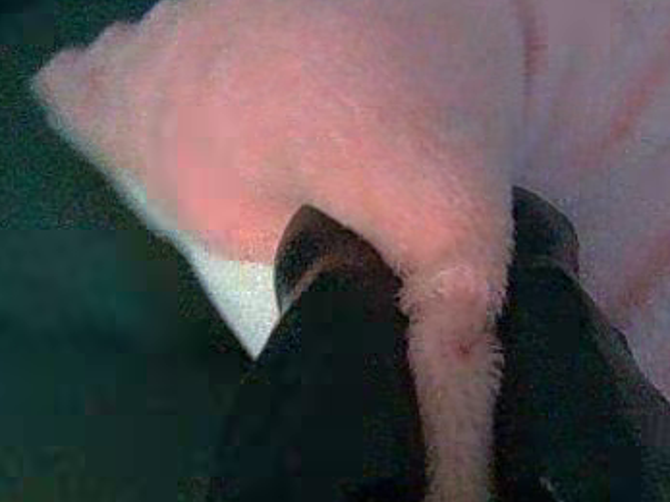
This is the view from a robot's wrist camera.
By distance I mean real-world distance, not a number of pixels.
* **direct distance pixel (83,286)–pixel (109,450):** 0.070m
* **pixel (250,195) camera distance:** 0.095m
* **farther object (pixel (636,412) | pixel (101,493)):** pixel (101,493)
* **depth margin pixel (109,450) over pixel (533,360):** 0.169m
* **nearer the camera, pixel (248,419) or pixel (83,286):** pixel (248,419)
